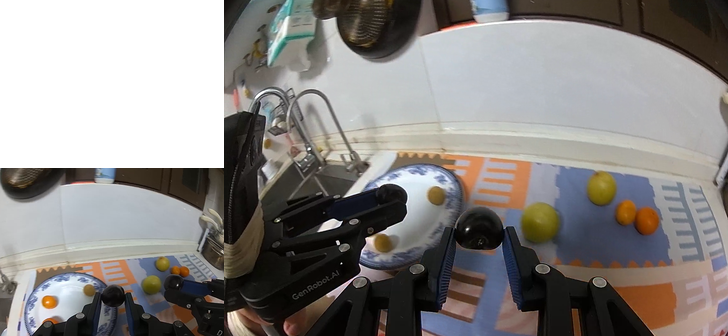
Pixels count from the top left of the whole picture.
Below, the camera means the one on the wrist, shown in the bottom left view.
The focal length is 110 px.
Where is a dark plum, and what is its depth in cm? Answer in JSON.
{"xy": [112, 296], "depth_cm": 11.0}
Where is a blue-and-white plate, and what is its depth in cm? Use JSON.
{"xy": [34, 294], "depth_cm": 22.0}
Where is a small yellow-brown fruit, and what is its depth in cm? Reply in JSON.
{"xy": [89, 289], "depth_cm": 24.4}
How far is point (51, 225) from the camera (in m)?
0.27
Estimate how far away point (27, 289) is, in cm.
24.1
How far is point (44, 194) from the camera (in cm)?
20.0
